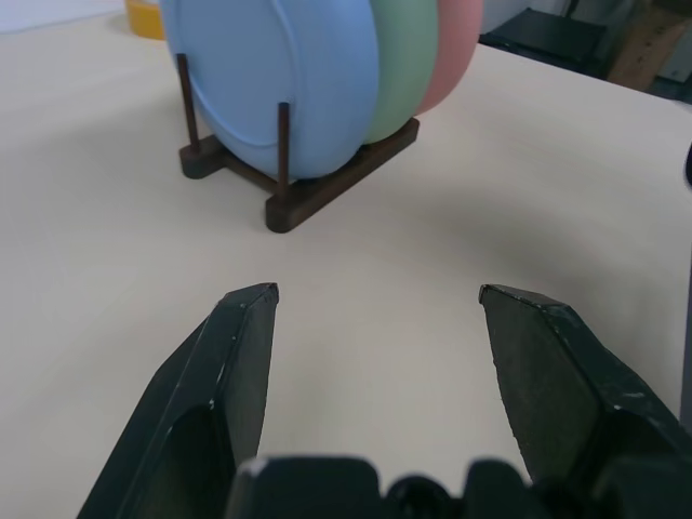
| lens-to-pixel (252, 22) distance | 247 mm |
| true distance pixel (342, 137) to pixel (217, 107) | 104 mm |
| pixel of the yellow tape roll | (144, 18) |
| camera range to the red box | No red box in view |
